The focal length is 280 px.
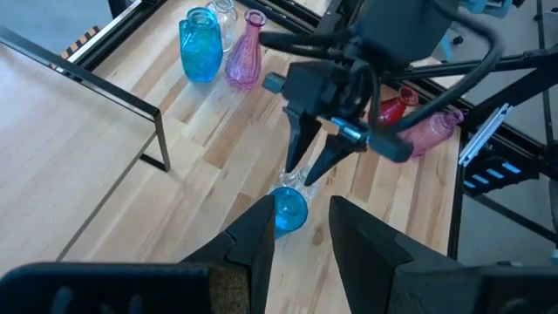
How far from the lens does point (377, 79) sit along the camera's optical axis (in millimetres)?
274

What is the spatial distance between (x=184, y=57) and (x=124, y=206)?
254mm

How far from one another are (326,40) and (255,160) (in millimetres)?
277

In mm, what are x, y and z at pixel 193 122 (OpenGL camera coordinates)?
(-153, 65, -497)

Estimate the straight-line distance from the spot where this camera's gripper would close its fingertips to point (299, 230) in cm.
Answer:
37.8

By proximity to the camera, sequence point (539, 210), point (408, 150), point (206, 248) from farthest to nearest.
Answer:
point (539, 210) > point (408, 150) > point (206, 248)

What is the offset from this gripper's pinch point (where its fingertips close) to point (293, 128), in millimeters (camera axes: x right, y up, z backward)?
(4, 55, -217)

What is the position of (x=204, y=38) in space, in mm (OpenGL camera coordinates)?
(-121, 192, -448)

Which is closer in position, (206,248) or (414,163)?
(206,248)

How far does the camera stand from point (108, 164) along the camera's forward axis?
0.292m

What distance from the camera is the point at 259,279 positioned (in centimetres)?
6.8

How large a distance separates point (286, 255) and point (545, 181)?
7.941 ft

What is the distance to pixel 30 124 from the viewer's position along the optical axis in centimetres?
28.6

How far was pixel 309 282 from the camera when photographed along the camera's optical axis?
446 mm

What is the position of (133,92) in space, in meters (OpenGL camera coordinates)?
(-0.255, 0.116, -0.487)

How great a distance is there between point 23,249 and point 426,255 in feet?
1.057

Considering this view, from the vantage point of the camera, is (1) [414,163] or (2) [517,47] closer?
(1) [414,163]

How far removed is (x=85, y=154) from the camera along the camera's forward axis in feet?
0.950

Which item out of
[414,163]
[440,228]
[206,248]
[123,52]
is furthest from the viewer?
[414,163]

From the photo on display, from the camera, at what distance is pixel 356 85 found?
0.261m

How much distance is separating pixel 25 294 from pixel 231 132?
483mm

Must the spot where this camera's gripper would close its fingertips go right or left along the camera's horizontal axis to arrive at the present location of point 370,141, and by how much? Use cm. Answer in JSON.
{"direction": "right", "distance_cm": 7.4}

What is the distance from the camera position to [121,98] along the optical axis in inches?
11.37

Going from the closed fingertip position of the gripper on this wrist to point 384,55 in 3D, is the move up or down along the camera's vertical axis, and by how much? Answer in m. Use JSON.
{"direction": "up", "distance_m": 0.099}

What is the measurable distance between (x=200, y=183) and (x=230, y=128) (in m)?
0.116

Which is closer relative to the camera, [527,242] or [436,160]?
[436,160]

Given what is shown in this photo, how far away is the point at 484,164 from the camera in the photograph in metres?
0.738
